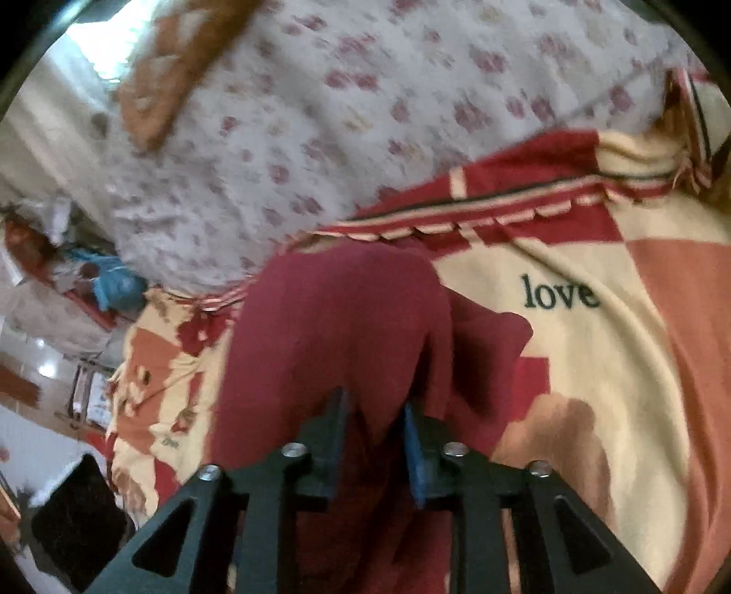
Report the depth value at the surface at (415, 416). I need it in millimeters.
101 millimetres
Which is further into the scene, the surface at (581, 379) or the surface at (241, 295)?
the surface at (241, 295)
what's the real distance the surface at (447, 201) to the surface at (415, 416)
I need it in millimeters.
197 millimetres
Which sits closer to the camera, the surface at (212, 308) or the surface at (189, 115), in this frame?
the surface at (189, 115)
